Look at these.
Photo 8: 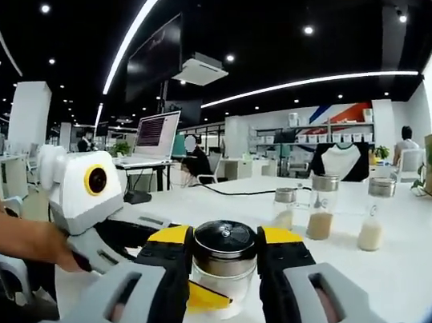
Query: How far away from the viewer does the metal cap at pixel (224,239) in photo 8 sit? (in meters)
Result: ~0.10 metres.
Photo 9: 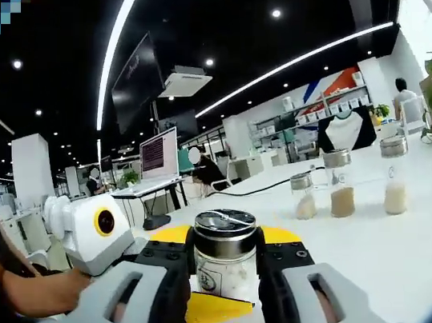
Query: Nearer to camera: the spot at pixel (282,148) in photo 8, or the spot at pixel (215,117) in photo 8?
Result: The spot at pixel (282,148) in photo 8.
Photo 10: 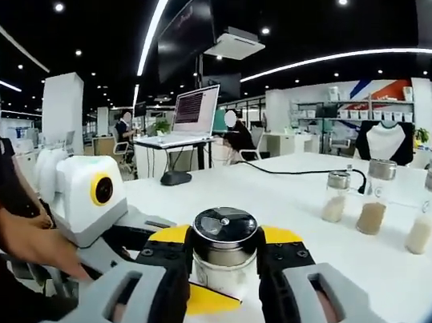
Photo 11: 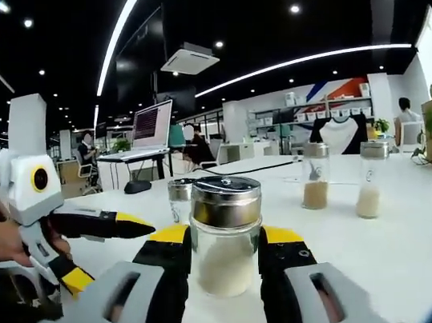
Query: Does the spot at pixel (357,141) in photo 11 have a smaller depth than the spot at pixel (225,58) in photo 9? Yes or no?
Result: Yes.
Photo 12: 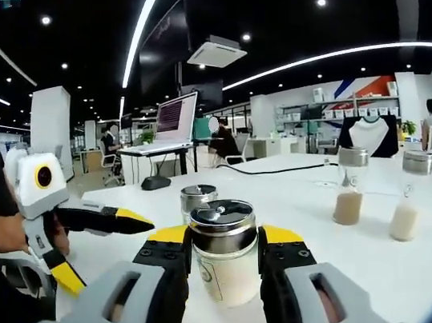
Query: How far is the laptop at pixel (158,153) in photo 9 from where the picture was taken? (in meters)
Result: ~0.84 metres.
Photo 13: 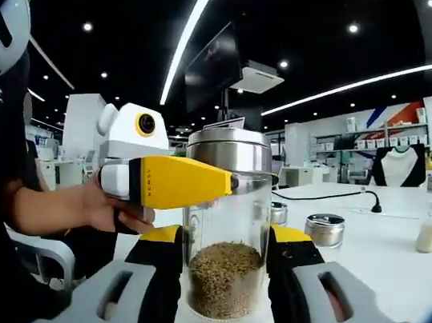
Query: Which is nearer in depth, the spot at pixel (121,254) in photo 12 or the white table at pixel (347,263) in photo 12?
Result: The white table at pixel (347,263) in photo 12.
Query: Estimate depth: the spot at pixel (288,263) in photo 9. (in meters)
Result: ~0.06 metres.
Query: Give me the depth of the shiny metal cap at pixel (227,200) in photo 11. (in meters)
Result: ~0.09 metres.
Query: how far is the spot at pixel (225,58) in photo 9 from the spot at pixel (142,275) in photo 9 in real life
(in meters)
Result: ~3.77 metres.
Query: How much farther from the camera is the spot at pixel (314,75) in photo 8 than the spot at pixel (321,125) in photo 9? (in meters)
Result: 2.16 metres.
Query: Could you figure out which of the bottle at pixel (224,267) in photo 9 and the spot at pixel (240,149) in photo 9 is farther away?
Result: The spot at pixel (240,149) in photo 9.
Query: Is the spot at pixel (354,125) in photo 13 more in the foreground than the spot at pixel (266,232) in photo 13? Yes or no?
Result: No.
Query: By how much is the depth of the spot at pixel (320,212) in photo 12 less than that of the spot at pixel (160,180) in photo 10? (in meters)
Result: 0.23 metres.
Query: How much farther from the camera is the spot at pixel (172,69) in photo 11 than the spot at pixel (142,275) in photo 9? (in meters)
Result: 3.05 metres.
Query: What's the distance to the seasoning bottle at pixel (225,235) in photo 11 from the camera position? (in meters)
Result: ~0.09 metres.
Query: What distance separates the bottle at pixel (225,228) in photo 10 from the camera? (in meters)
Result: ~0.10 metres.
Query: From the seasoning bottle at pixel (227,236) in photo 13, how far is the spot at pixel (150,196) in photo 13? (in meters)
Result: ~0.04 metres.
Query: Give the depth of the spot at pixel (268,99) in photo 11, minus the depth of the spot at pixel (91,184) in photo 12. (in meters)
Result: 2.06 metres.
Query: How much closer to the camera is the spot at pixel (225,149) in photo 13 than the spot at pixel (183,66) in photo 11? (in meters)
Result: 2.97 metres.
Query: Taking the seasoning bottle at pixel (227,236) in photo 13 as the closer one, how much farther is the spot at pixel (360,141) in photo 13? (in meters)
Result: ~3.46 metres.
